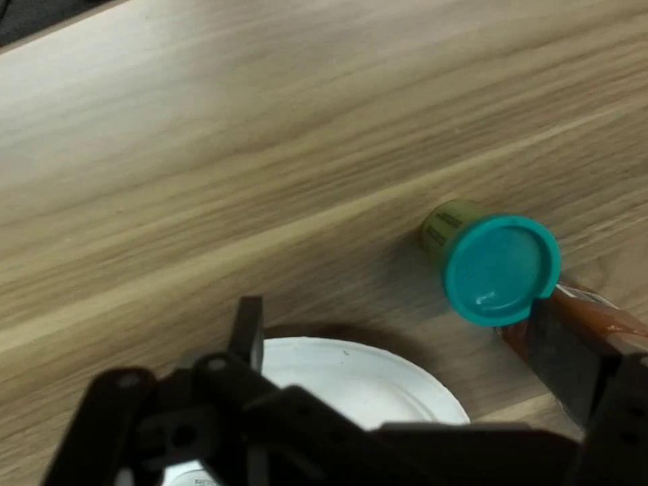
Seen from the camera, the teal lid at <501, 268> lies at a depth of 8.5 inches.
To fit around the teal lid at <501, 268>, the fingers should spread 2.1 inches.
